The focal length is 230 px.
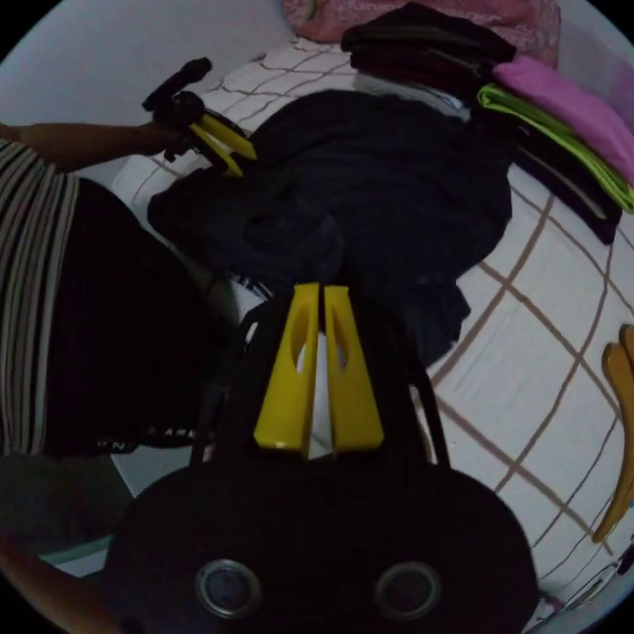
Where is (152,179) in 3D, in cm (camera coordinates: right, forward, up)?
(-68.5, 71.4, 56.8)

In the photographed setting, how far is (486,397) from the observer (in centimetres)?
32.1

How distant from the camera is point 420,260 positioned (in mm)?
398

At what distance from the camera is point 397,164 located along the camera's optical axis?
443mm

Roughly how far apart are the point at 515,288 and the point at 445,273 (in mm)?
152

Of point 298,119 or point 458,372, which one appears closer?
point 458,372

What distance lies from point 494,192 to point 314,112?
1.761ft

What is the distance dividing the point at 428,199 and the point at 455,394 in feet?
1.254

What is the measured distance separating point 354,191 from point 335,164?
3.81 inches

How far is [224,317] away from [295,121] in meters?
0.583

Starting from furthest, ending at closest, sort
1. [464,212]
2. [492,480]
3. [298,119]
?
1. [298,119]
2. [464,212]
3. [492,480]

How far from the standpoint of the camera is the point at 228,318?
47.5 cm

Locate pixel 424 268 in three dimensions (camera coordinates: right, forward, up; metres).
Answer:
(0.197, 0.394, 0.089)

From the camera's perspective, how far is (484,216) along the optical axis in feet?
1.212

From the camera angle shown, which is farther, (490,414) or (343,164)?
(343,164)

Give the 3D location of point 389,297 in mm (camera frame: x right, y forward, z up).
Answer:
(129, 398, 35)

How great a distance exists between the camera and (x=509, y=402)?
0.307 meters

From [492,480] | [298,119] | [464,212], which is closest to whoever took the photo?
[492,480]

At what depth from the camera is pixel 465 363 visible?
1.131 ft

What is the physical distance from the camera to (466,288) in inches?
14.57

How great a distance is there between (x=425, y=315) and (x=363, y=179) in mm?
321

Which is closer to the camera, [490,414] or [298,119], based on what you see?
[490,414]

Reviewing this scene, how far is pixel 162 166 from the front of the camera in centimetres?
71.9
